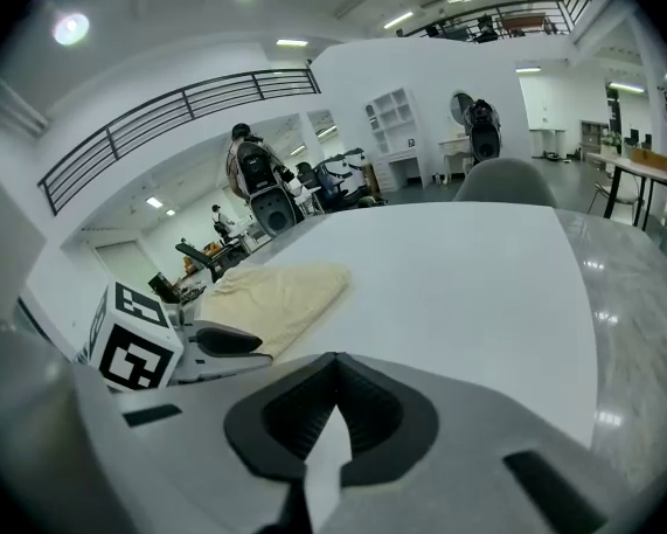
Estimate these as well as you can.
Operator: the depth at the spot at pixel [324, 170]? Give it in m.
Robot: Approx. 3.25 m
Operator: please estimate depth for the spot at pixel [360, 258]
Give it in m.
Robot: Approx. 0.37 m
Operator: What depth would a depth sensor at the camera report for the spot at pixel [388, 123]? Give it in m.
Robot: Approx. 2.89 m
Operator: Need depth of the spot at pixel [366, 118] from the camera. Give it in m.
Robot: Approx. 3.10 m
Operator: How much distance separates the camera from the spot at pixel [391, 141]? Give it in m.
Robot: Approx. 3.13 m
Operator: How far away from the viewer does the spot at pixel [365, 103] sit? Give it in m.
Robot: Approx. 2.88 m
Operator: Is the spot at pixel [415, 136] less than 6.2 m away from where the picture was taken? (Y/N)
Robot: Y
